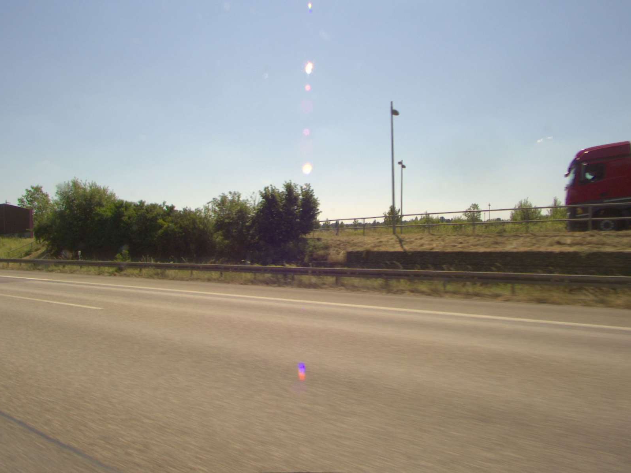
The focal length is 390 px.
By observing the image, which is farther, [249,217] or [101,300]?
[249,217]

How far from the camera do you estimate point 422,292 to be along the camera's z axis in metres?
12.6

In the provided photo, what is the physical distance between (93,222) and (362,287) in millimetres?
23645

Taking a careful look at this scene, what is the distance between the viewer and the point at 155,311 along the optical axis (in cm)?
916

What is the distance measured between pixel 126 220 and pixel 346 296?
20.3 meters

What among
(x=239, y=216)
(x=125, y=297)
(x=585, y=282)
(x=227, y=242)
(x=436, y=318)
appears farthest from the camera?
(x=227, y=242)

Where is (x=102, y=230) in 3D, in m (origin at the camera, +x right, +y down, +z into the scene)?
(-15.85, -0.43, 28.24)

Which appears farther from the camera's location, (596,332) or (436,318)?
(436,318)

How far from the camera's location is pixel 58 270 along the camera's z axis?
23712 mm

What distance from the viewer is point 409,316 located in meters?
8.86

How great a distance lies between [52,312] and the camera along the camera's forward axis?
8864 mm

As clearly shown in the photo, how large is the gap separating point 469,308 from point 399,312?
2.03 m

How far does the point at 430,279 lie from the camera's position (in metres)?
12.8

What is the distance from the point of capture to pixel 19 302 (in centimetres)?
1037

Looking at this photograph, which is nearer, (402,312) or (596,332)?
(596,332)

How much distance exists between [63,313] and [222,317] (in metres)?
3.87

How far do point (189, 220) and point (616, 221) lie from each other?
21.9m

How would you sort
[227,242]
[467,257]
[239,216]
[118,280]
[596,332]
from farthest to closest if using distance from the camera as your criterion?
[227,242] → [239,216] → [118,280] → [467,257] → [596,332]

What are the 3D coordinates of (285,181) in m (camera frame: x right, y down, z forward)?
(-1.68, -2.92, 21.51)

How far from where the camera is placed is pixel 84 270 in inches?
885

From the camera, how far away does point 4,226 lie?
45.1m

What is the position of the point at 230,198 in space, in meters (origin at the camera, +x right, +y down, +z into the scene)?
(-5.17, -2.18, 23.17)

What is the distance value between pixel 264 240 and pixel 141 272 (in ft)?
22.2
